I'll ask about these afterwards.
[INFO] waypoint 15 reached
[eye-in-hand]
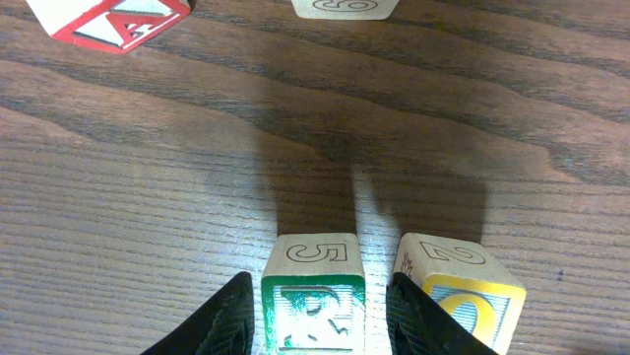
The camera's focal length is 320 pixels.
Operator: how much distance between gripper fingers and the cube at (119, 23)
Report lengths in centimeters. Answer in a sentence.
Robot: It measures 9.5 cm.
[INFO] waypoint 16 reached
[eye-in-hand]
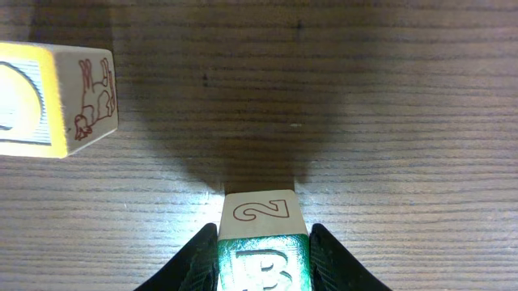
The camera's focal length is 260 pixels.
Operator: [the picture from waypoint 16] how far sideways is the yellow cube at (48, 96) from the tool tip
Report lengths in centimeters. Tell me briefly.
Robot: Maybe 5.3 cm left.
